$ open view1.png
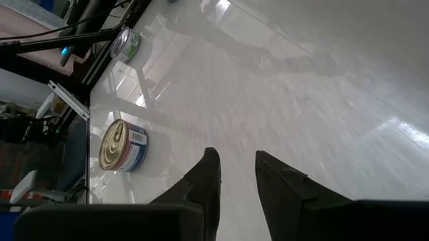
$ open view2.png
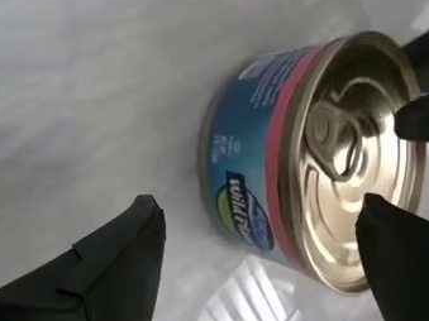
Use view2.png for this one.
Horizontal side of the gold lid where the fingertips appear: left
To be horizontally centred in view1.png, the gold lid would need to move right.
